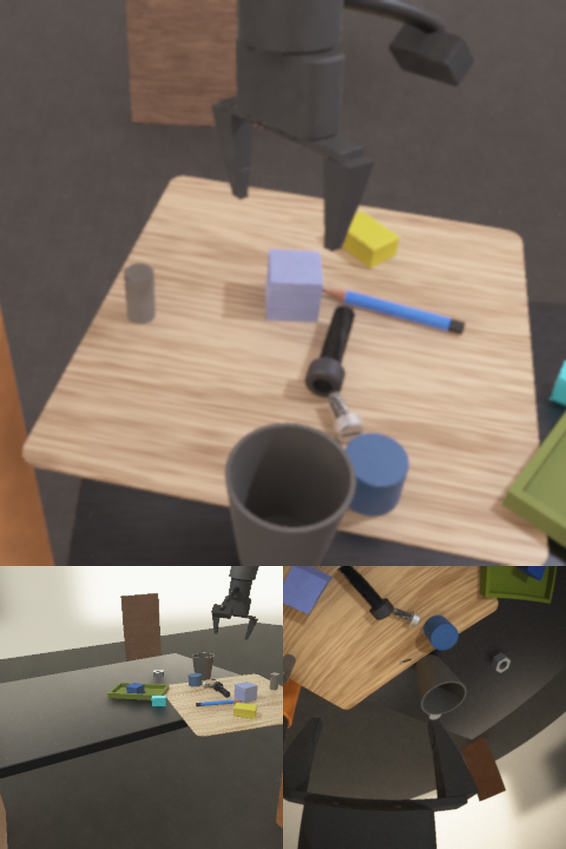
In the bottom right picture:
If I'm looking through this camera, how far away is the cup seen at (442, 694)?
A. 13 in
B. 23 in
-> A
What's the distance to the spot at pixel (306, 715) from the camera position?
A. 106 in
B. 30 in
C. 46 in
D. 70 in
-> C
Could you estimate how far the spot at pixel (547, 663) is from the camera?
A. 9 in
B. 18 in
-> B
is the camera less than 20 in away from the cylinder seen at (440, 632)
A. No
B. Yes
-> B
